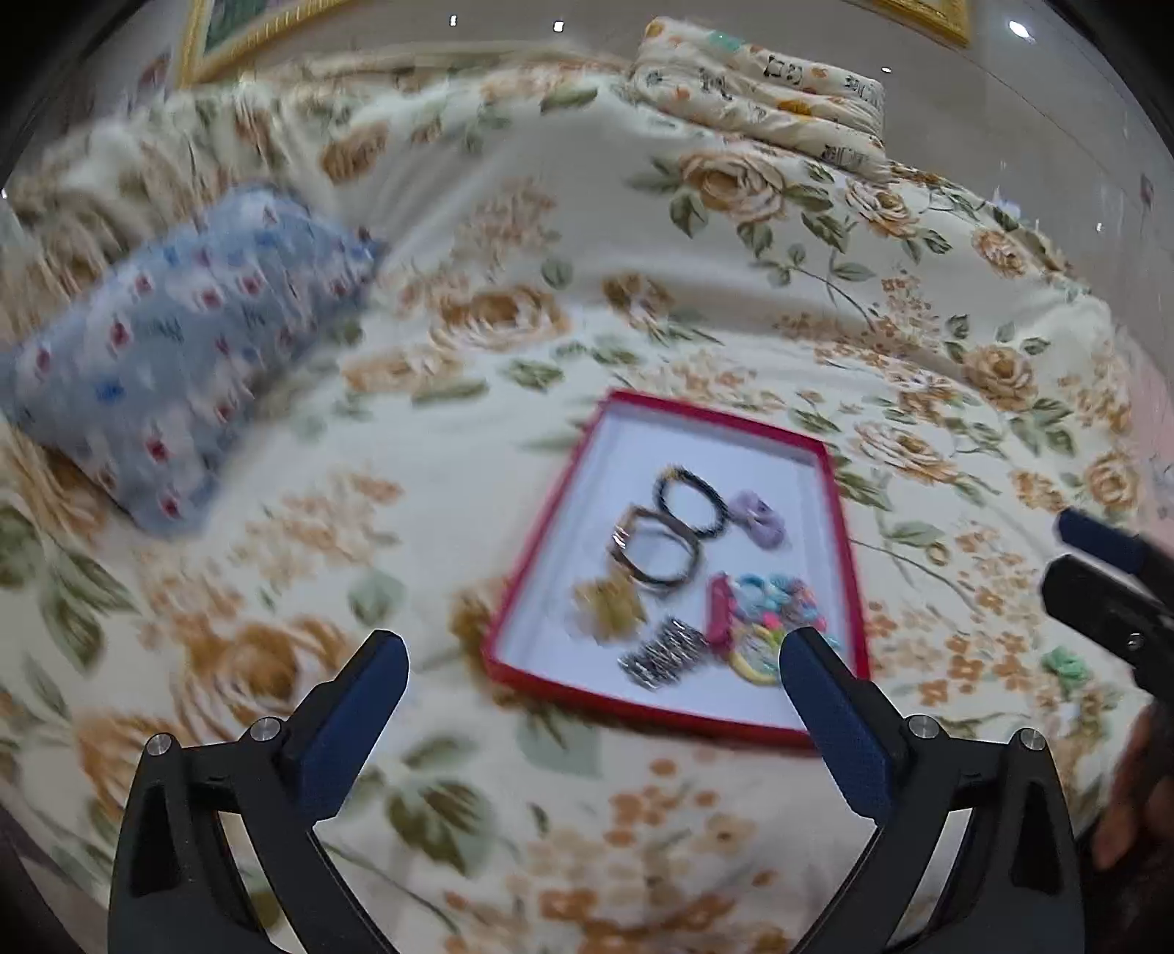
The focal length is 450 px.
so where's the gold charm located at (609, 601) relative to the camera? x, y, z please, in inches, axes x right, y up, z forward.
(0.3, -2.2, 9.7)
